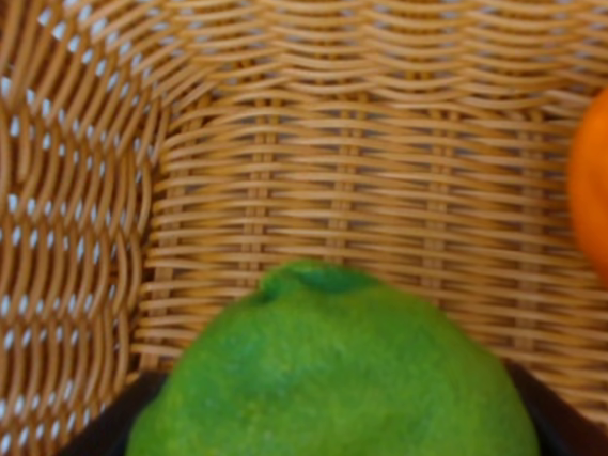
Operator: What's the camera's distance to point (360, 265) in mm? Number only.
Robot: 208
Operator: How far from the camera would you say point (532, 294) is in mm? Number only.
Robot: 204
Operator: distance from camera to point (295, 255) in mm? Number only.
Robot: 211
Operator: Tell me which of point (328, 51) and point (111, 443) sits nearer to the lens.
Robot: point (111, 443)
